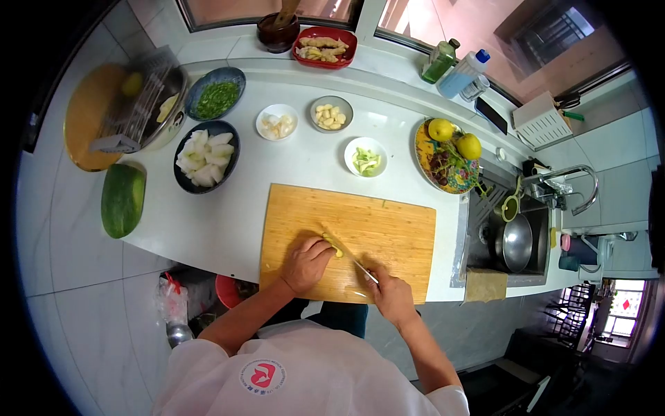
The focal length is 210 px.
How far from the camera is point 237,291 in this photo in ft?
3.89

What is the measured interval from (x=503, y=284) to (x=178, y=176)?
1.16 metres

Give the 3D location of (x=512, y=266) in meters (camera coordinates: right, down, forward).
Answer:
(0.860, 0.246, 0.800)

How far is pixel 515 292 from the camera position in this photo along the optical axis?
0.64m

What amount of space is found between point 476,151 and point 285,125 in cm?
57.8

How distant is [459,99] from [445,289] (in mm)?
610

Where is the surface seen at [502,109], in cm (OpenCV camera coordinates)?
(61.4, -41.4, 56.2)

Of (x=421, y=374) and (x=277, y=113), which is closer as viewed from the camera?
(x=421, y=374)

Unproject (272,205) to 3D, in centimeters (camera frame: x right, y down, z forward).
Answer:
(-17.1, -3.1, 50.5)

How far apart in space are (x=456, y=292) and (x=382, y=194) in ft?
1.33

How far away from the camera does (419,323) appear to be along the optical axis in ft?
1.23

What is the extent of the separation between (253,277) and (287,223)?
0.558ft

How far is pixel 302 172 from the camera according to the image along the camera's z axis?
0.54 meters

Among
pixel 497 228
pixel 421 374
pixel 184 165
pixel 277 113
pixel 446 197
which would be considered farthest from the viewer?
pixel 497 228

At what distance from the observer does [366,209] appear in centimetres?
53.5

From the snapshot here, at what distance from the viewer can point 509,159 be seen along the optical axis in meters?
0.67

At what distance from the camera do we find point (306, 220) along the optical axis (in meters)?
0.51

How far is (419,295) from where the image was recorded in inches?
21.31

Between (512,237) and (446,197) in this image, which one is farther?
(512,237)

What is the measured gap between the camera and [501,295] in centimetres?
63.9

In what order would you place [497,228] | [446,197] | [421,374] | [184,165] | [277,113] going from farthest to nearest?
[497,228]
[446,197]
[277,113]
[184,165]
[421,374]

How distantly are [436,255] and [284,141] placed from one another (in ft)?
1.80

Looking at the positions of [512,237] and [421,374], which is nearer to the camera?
[421,374]
